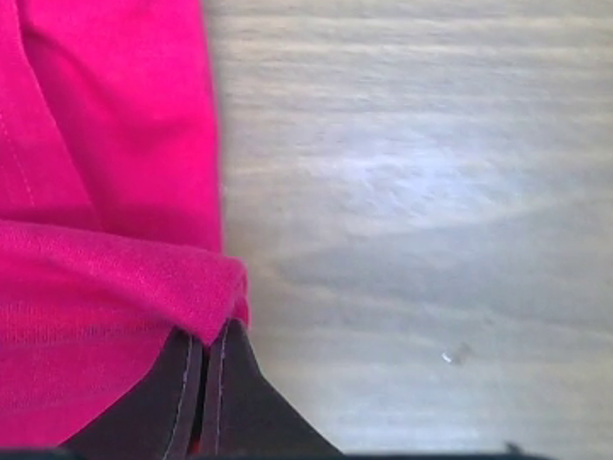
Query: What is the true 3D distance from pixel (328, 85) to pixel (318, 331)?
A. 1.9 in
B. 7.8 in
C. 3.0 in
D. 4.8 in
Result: C.
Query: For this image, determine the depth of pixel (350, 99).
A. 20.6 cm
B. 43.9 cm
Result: A.
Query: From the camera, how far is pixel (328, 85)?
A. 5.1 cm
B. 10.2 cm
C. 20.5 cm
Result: C.
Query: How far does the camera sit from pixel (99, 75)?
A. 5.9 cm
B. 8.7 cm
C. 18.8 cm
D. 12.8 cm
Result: C.
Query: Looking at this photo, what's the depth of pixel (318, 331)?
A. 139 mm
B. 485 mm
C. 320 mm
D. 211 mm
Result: D.
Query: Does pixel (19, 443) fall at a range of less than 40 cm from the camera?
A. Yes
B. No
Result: A.
